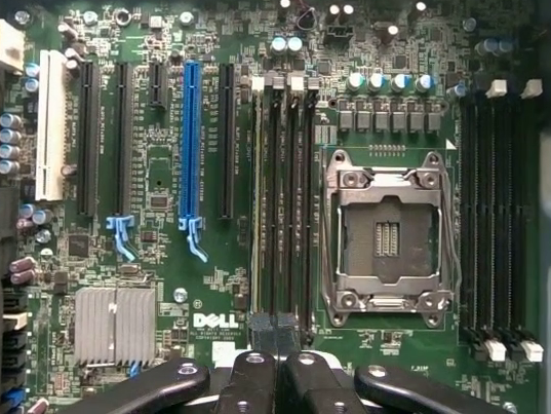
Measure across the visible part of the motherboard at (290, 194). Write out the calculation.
Physical size ≈ 30.6 cm
Endpoints: (22, 194), (536, 194)
Apparent size = 536 - 22 = 514 px
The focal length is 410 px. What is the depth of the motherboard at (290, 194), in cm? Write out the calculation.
Depth = focal length × physical size / apparent size = 410 × 30.6 / 514 = 24.4 cm
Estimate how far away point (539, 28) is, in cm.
24.0
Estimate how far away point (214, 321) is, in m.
0.238
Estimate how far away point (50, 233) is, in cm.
24.1
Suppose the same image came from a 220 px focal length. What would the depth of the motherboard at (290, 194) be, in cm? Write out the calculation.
Depth = focal length × physical size / apparent size = 220 × 30.6 / 514 = 13.1 cm
